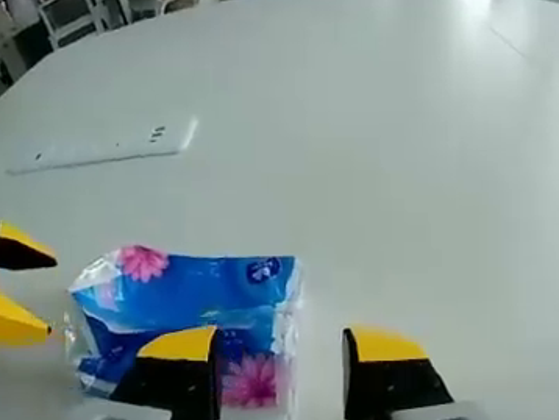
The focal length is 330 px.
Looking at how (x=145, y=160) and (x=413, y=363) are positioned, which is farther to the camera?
(x=145, y=160)

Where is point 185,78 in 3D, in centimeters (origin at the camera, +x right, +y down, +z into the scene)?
(-12.8, -17.6, 40.8)

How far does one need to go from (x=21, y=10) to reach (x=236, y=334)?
378.8 cm

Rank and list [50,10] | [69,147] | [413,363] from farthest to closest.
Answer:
[50,10] → [69,147] → [413,363]

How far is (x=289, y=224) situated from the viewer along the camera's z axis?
0.739 feet

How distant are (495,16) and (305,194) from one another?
1.890 feet

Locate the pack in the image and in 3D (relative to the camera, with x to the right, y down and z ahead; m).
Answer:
[191,311], at (-0.052, 0.061, 0.184)

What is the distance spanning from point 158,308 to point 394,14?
0.554m

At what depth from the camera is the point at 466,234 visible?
194 mm

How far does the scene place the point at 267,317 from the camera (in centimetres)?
14.1

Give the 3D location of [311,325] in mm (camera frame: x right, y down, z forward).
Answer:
(18, 65, 177)

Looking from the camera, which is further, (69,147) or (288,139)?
(69,147)

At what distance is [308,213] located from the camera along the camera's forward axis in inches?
9.01

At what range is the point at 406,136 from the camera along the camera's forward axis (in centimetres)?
26.4

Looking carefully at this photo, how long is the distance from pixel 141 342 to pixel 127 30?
2.725 ft

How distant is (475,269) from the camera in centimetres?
17.7

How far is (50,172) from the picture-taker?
321mm

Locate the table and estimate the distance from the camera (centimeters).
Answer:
(461, 130), 25.9 centimeters

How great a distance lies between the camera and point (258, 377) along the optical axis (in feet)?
0.490
